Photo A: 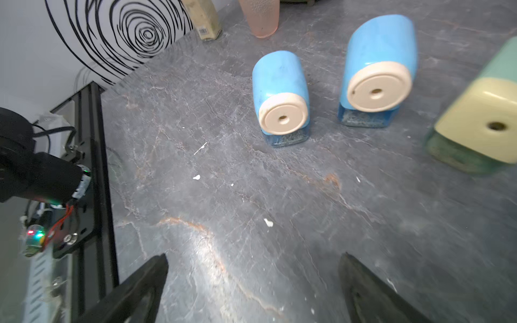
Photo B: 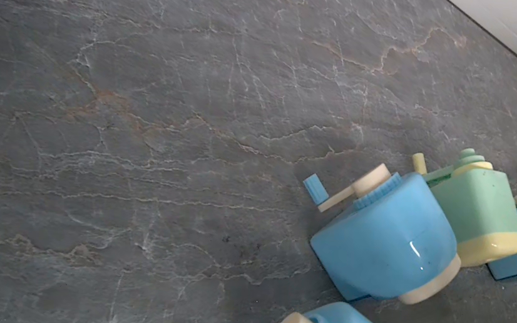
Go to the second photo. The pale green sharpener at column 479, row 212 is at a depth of 27.7 cm.
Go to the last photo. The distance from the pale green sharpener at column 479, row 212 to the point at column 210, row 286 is 19.0 cm.
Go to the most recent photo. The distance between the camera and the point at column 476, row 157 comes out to 30.7 cm.
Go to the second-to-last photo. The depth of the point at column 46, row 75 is 42.8 cm.
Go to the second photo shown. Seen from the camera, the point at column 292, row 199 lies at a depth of 30.0 cm.
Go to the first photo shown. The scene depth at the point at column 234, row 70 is 33.1 cm.
